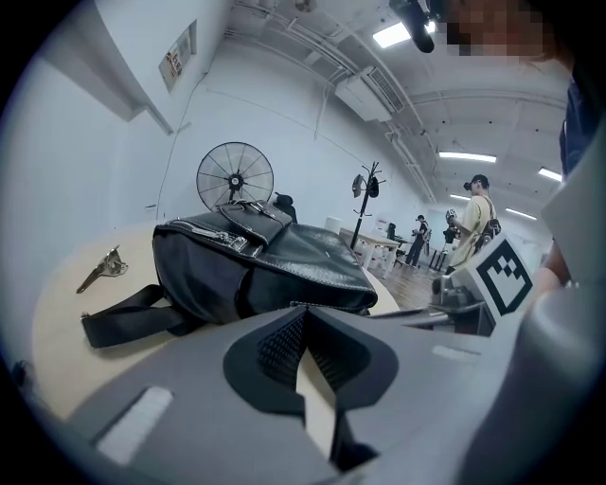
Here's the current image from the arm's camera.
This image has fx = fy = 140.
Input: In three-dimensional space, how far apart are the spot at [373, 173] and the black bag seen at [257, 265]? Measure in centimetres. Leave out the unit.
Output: 195.1
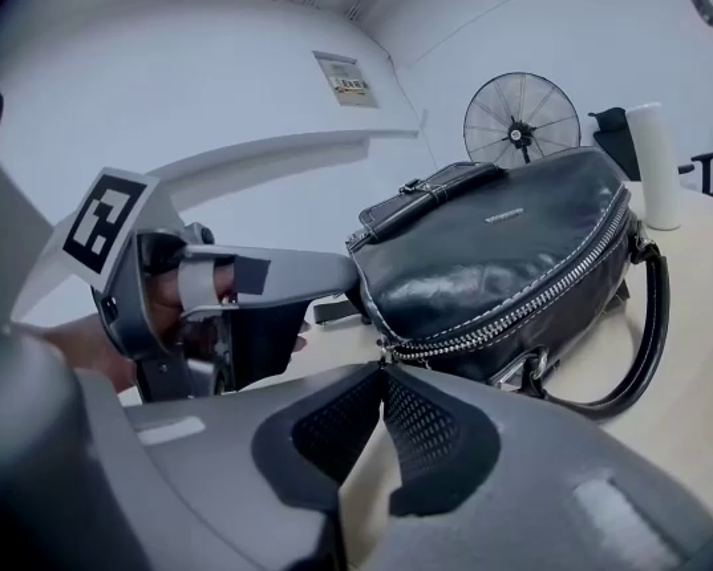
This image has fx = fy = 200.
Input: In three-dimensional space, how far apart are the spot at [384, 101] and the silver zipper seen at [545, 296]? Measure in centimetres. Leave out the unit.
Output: 189.1
